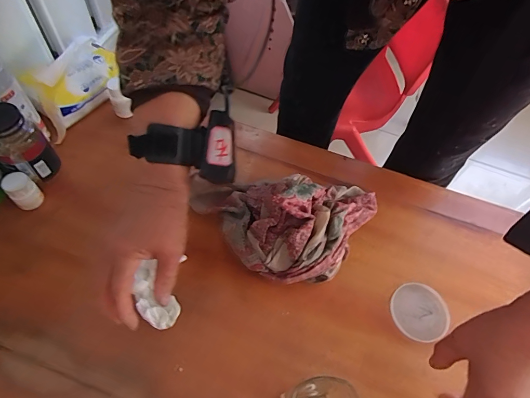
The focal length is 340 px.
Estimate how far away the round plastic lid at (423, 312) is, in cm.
43.8
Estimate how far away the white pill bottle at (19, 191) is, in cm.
46.7
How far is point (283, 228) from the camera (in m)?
0.377
